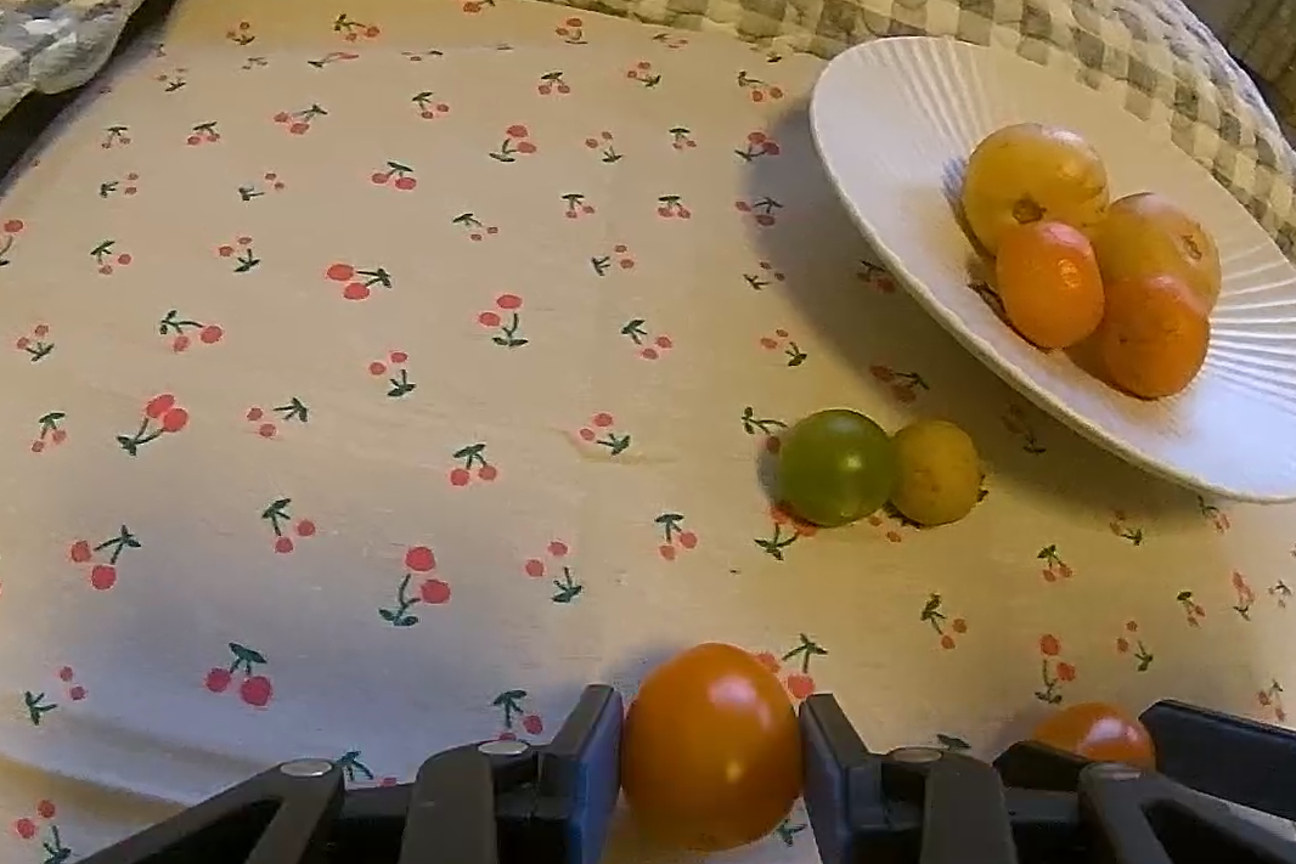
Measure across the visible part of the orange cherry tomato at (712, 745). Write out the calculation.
Real size ≈ 3.5 cm
Edge pixels: (712, 643), (712, 852)
Size in pixels = 852 - 643 = 209 px
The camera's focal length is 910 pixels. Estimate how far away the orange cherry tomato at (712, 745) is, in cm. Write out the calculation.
Depth = focal length · real size / size in pixels = 910 · 3.5 / 209 = 15.2 cm
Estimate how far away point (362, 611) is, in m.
0.175
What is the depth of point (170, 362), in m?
0.191
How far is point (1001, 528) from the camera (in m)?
0.236
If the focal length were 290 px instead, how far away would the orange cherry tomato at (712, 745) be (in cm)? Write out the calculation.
Depth = focal length · real size / size in pixels = 290 · 3.5 / 209 = 4.9 cm
